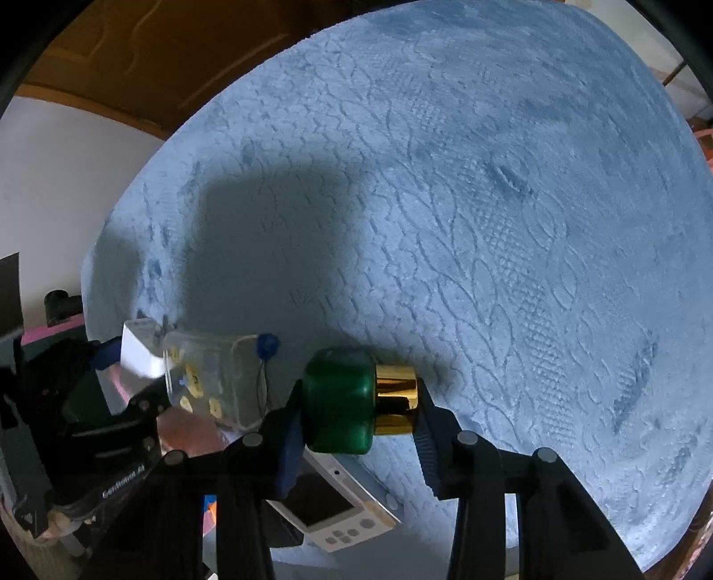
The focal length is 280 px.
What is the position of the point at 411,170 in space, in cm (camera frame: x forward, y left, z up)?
(11.0, -2.3, 6.5)

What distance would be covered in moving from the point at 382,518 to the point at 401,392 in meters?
0.077

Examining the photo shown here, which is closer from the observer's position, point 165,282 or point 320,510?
point 320,510

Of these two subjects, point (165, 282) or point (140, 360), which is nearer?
point (140, 360)

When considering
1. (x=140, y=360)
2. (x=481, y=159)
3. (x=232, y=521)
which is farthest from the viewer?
(x=140, y=360)

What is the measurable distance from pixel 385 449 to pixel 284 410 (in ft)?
0.206

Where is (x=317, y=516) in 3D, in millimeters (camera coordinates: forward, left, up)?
(118, 23, -108)

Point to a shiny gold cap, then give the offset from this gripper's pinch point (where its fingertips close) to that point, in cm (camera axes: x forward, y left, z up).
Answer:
(396, 400), offset (-3.0, -1.2, 0.5)

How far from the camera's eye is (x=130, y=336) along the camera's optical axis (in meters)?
0.136

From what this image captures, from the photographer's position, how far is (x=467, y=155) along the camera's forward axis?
0.335ft

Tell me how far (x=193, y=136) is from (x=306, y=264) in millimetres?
142

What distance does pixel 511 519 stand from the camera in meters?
0.114

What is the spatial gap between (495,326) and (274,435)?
0.316 ft

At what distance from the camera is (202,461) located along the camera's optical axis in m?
0.063

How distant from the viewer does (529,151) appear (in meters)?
0.094

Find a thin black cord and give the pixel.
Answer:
(262,387)

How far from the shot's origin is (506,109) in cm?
9.2

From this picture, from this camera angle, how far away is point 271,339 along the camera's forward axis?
13.4cm

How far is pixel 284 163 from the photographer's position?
0.407 feet
